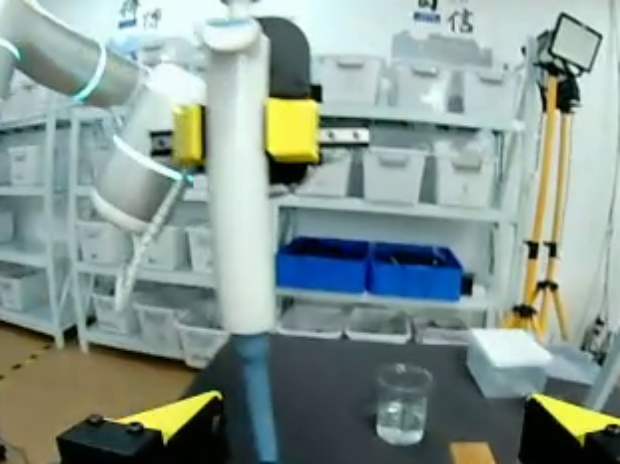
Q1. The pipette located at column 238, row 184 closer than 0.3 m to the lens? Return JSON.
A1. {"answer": true}

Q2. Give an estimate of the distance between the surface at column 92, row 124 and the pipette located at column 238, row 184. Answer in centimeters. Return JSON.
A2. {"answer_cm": 268.6}

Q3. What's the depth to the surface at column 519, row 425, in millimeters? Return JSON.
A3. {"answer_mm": 470}

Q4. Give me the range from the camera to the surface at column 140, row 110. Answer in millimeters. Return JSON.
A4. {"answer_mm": 393}

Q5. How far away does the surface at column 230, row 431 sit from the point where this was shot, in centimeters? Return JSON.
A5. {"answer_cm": 47.2}

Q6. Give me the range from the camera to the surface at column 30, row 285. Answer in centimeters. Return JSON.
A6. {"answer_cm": 246.0}

